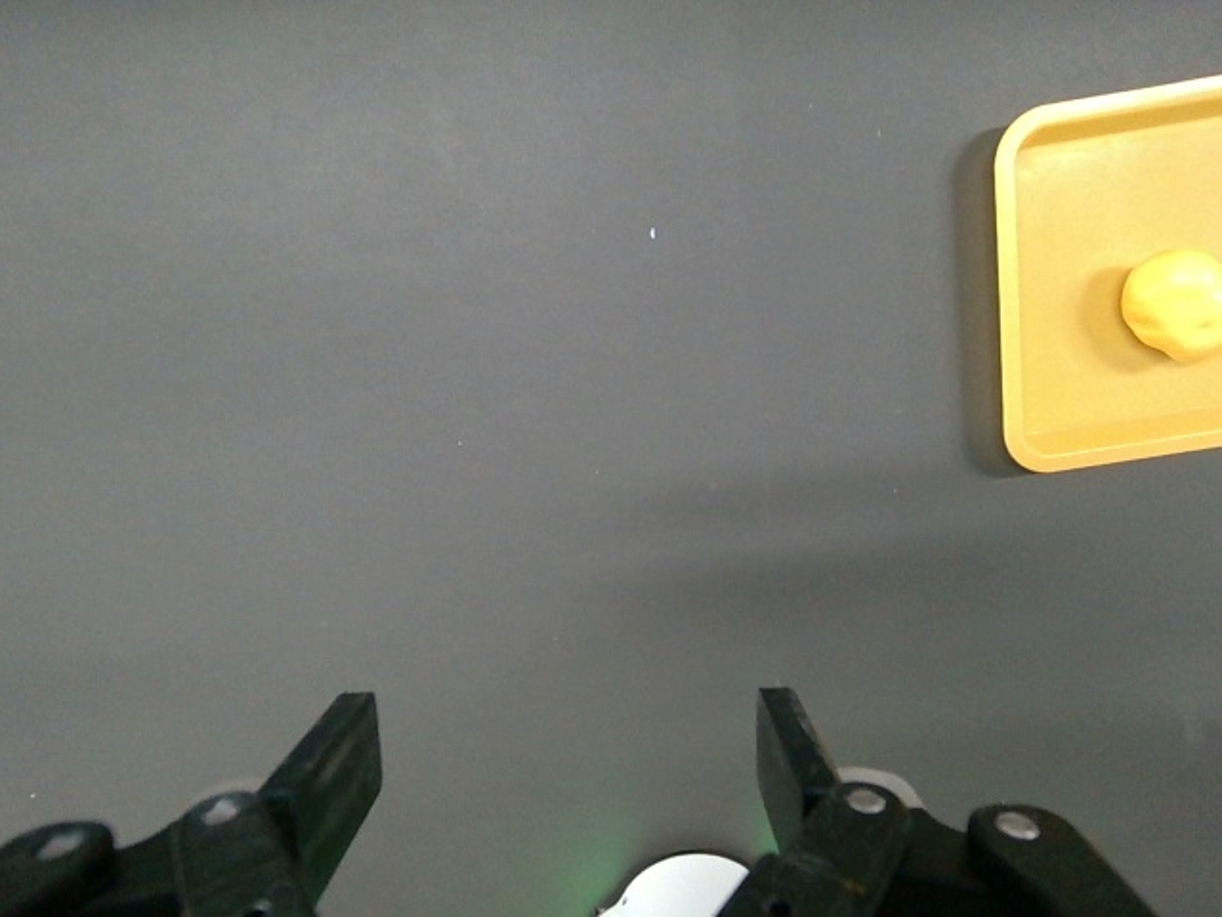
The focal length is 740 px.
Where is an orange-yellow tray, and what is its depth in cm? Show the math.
Location: (1110, 182)
Endpoints: (1107, 96), (1118, 458)
Apparent size = sqrt((1118 - 1107)**2 + (458 - 96)**2) = 362 px
Physical size ~ 25.9 cm
Depth = focal length * physical size / apparent size = 740 * 25.9 / 362 = 52.9 cm
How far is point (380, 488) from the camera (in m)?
0.592
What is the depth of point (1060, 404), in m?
0.577
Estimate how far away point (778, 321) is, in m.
0.564
